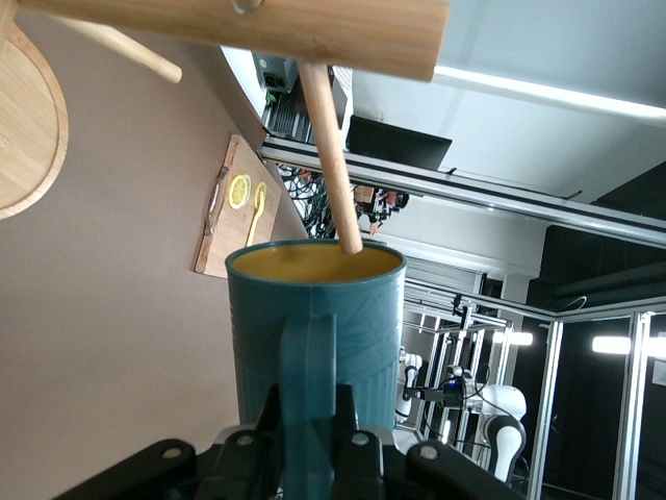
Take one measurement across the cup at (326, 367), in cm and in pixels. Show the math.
True size ≈ 7.1 cm
Opposite edges: (236, 373), (398, 364)
Size in pixels = √((398 - 236)² + (373 - 364)²) = 162 px
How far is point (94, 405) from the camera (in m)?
0.470
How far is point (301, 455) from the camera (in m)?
0.136
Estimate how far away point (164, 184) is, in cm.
51.0
